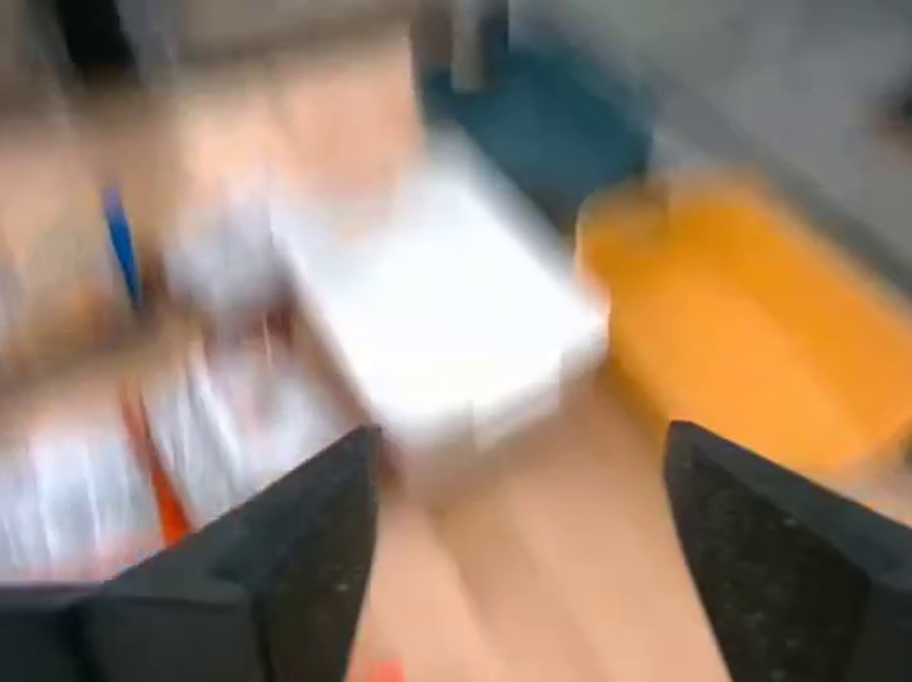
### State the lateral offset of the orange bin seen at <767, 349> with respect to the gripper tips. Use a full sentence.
To line the gripper up with the orange bin seen at <767, 349>, it needs to move 19.6cm right.

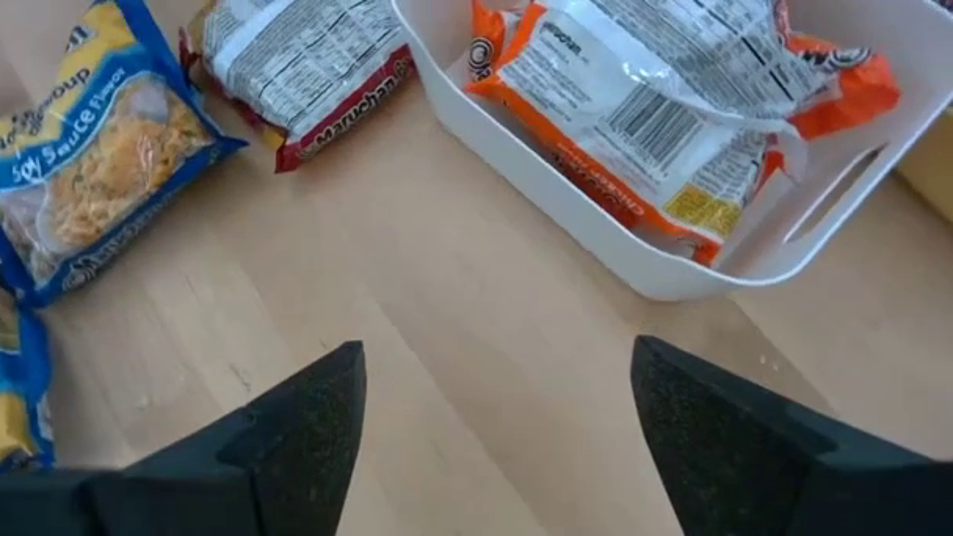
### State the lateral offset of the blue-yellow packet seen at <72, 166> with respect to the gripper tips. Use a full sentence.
To line the gripper up with the blue-yellow packet seen at <72, 166>, it needs to move 20.3cm left.

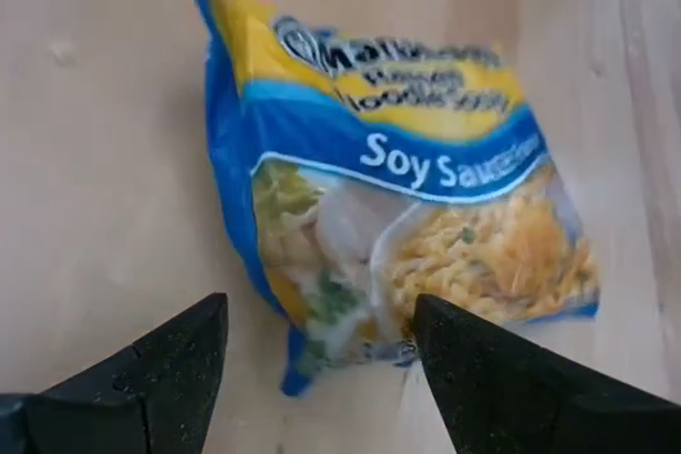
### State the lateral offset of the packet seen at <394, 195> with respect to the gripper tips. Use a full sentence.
To line the gripper up with the packet seen at <394, 195>, it needs to move 2.0cm right.

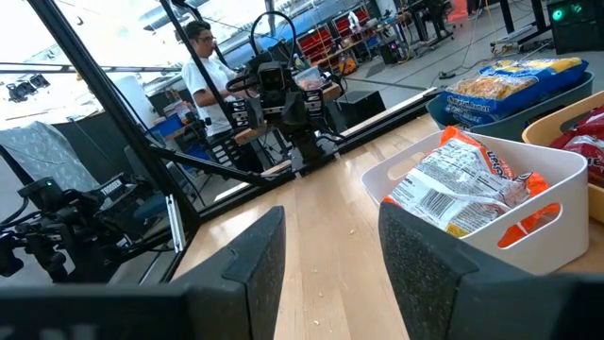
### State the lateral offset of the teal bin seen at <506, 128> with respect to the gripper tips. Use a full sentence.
To line the gripper up with the teal bin seen at <506, 128>, it needs to move 24.4cm right.

